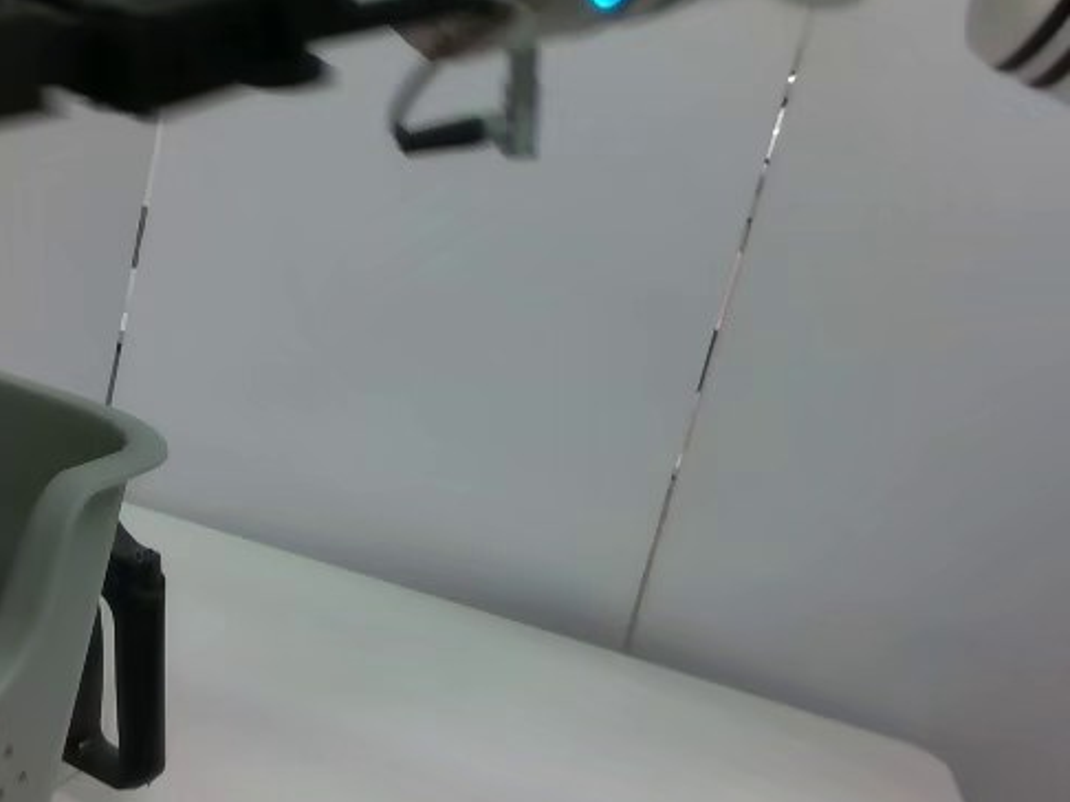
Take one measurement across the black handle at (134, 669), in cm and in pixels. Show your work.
Actual span ≈ 8.7 cm
Endpoints: (108, 784), (160, 563)
Span in the image = √((160 − 108)² + (784 − 563)²) = 227 px
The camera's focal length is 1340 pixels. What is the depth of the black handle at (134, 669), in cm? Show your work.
Distance = focal length × actual span / span in the image = 1340 × 8.7 / 227 = 51.4 cm
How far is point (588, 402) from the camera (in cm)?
86.6
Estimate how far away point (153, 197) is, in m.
0.893
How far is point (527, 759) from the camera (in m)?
0.664
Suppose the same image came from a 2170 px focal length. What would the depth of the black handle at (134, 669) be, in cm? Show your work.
Distance = focal length × actual span / span in the image = 2170 × 8.7 / 227 = 83.2 cm
